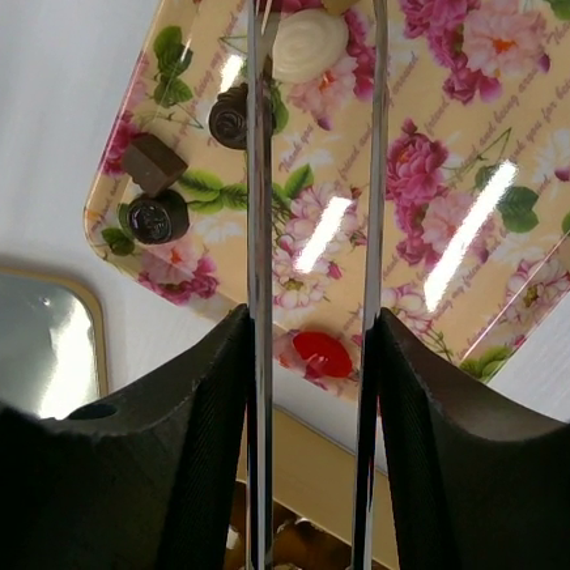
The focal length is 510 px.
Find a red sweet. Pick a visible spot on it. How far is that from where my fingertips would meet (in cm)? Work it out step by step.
Where the fingertips would meet: at (312, 317), depth ≈ 14.9 cm
Red sweet: at (322, 351), depth ≈ 26.0 cm
Forward = object depth − fingertip depth = 26.0 − 14.9 = 11.1 cm
Right of the fingertips ≈ 0.3 cm
Down from the fingertips ≈ 3.0 cm
Straight-line distance = √(forward² + right² + down²) = √(11.1² + 0.3² + 3.0²) = 11.5 cm
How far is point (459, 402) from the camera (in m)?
0.08
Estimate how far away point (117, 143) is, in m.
0.24
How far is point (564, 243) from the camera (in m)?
0.23
